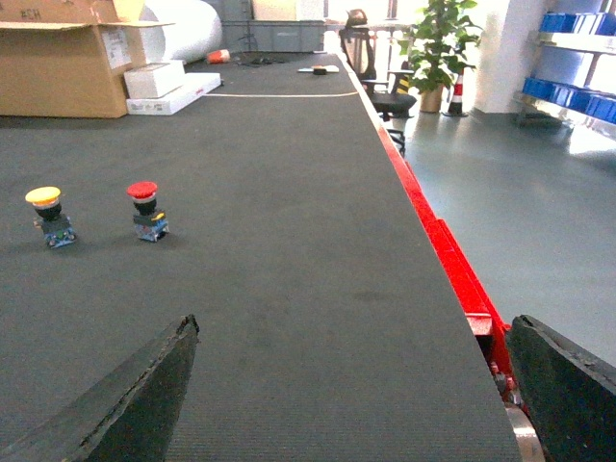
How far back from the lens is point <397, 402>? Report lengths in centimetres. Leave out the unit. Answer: 33.3
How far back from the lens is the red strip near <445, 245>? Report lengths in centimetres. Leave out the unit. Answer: 55.5
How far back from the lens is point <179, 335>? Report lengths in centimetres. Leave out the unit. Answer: 8.8
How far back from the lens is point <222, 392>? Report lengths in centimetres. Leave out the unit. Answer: 34.1
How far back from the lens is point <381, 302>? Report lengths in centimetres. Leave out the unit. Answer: 44.2
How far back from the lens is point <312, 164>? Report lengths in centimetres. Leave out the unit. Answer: 84.3
